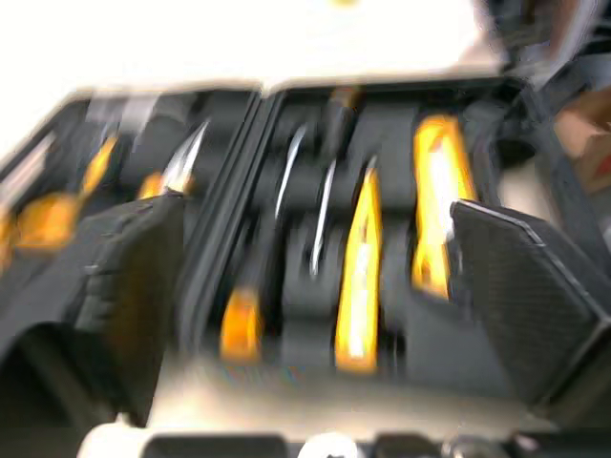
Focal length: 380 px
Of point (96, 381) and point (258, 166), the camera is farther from point (258, 166).
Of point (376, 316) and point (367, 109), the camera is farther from point (367, 109).
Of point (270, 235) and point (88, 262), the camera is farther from point (270, 235).
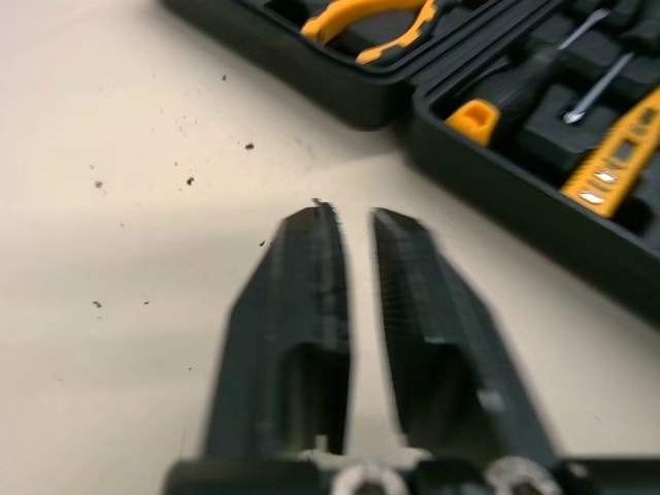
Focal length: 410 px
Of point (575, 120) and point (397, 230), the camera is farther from point (575, 120).
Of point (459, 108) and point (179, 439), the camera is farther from point (459, 108).
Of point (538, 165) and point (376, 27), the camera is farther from point (376, 27).
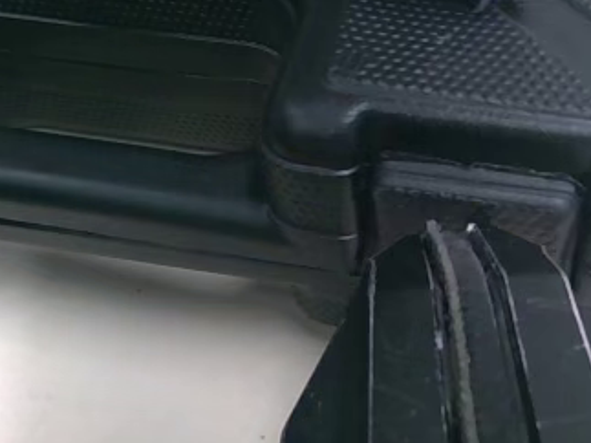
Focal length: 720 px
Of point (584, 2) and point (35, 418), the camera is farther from point (35, 418).
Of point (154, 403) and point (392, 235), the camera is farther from point (154, 403).
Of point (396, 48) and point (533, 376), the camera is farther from point (396, 48).
